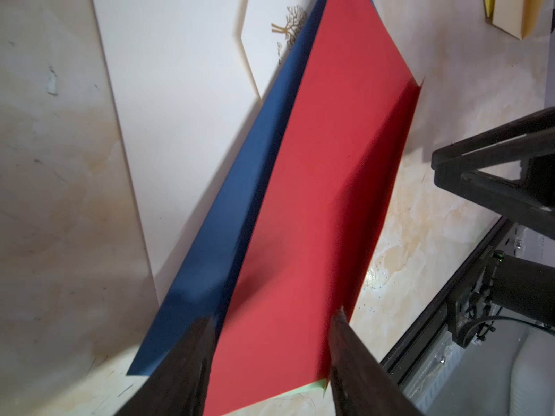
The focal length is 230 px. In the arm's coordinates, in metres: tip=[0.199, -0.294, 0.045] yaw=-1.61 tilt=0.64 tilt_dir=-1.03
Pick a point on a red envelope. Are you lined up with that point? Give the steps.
Red envelope: pixel (309, 215)
Going straight down, the gripper lands at: (237, 298)
Offset right in the image ≈ 0.047 m
Offset up in the image ≈ 0.036 m
Image right, in the arm's axes = (cos(yaw), sin(yaw)) = (cos(-1.61), sin(-1.61)) = (-0.039, -0.999)
Image up, in the arm's axes = (-sin(yaw), cos(yaw)) = (0.999, -0.039)
Move = offset right × image right + offset up × image up = 0.047 × (-0.039, -0.999) + 0.036 × (0.999, -0.039) = (0.034, -0.048) m
New position = tip + move = (0.199, -0.294) + (0.034, -0.048) = (0.233, -0.342) m
Length of the move = √(0.034² + (-0.048)²) = 0.059 m
Lined up (within 0.02 m)? 0.059 ≥ 0.02, so no
